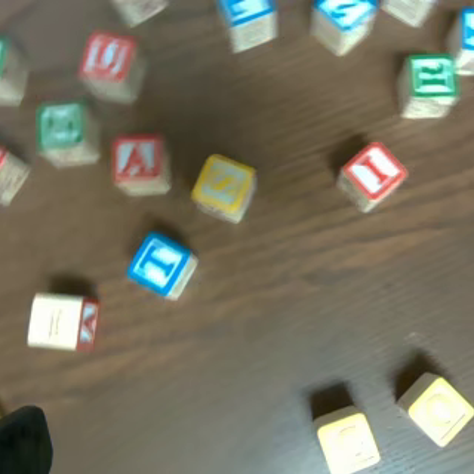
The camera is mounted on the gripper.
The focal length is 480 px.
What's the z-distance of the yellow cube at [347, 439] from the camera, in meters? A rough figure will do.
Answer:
0.28
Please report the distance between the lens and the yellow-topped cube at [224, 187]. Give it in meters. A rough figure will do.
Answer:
0.30
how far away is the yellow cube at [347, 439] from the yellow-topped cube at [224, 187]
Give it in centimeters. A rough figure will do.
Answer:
17
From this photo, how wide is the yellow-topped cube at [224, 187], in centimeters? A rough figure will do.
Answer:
4
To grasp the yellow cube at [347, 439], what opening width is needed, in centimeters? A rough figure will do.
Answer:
3
